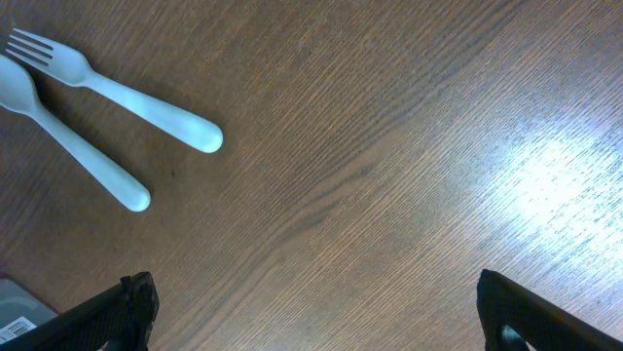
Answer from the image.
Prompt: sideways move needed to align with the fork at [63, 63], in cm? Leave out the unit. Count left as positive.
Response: 17.6

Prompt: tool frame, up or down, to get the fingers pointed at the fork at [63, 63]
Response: up

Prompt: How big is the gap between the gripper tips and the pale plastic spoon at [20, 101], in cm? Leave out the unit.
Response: 26.5

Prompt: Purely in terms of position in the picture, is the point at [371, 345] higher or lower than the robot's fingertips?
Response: Lower

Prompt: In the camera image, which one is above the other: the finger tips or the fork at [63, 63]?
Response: The fork at [63, 63]

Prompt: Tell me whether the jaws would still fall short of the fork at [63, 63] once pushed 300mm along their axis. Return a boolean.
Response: False

